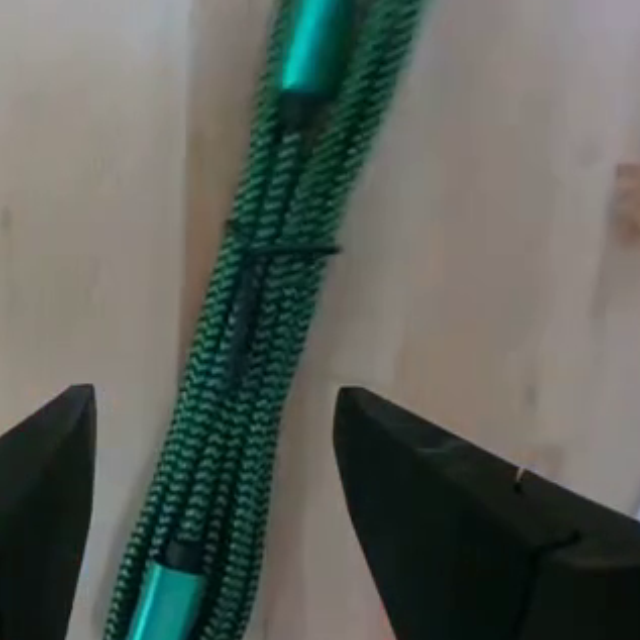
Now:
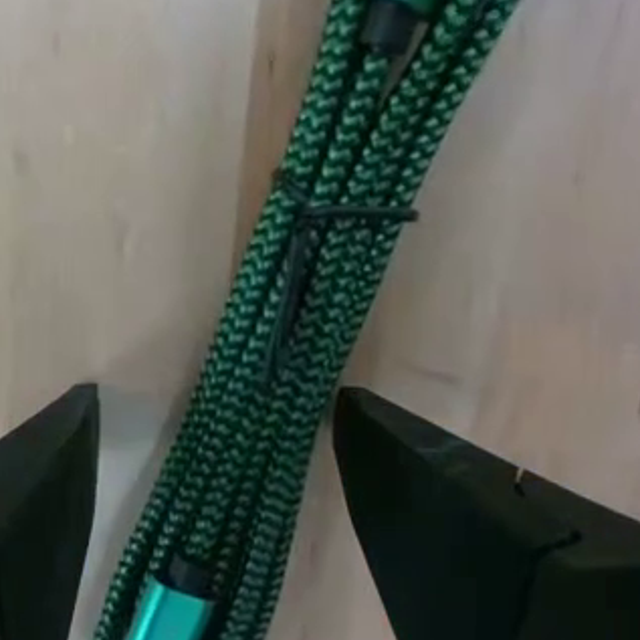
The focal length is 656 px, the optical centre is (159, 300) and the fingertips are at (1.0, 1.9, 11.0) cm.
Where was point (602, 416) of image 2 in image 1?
[499, 412]
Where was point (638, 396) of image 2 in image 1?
[524, 394]
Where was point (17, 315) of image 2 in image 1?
[6, 350]
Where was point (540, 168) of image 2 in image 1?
[421, 215]
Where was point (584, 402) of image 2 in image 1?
[482, 401]
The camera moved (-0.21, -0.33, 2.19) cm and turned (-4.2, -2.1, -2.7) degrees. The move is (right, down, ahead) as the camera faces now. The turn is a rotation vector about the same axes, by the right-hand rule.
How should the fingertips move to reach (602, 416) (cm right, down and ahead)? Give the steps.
In image 1: (499, 412)
Lens distortion: small
Corrected for the turn = (499, 412) rotated by (4.2, 2.1, 2.7) degrees = (522, 381)
Shift in x = 522 - 602 = -80 px
Pixels from centre = 522 - 159 = 363 px
Depth = (focal length × move right - pixels from centre × move ahead) / shift = (656 × (-0.21) - 363 × 2.19) / (-80) = (-137.76 - 794.97) / (-80) = -932.73 / (-80) = 11.7 cm
Right of the camera = (x - centre x) × depth / focal length = (602 - 159) × 11.7 / 656 = 7.9 cm
Down from the camera = (y - centre y) × depth / focal length = (416 - 300) × 11.7 / 656 = 2.1 cm
Offset = (right, down, depth) - fingertips = (7.9, 2.1, 11.7) - (1.0, 1.9, 11.0) = (6.9, 0.2, 0.7) cm
Would the fingertips close on that exact spot? no
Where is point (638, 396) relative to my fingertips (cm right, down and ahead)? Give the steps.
In image 1: (524, 394)
Lens distortion: small
Corrected for the turn = (524, 394) rotated by (4.2, 2.1, 2.7) degrees = (549, 365)
Shift in x = 549 - 638 = -89 px
Pixels from centre = 549 - 159 = 390 px
Depth = (focal length × move right - pixels from centre × move ahead) / shift = (656 × (-0.21) - 390 × 2.19) / (-89) = (-137.76 - 854.1) / (-89) = -991.86 / (-89) = 11.1 cm
Right of the camera = (x - centre x) × depth / focal length = (638 - 159) × 11.1 / 656 = 8.1 cm
Down from the camera = (y - centre y) × depth / focal length = (396 - 300) × 11.1 / 656 = 1.6 cm
Offset = (right, down, depth) - fingertips = (8.1, 1.6, 11.1) - (1.0, 1.9, 11.0) = (7.1, -0.3, 0.1) cm
Would the fingertips close on that exact spot? no
